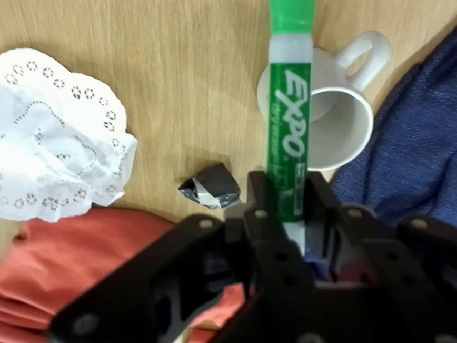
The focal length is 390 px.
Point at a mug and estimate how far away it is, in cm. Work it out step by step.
Position in the image: (340, 111)
Opposite edges: (347, 162), (352, 42)
Size in the image = √((352 − 347)² + (162 − 42)²) = 120 px
True size ≈ 11.9 cm
Depth = focal length × true size / size in the image = 390 × 11.9 / 120 = 38.7 cm
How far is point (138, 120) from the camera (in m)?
0.45
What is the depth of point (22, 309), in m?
0.54
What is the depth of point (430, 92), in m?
0.43
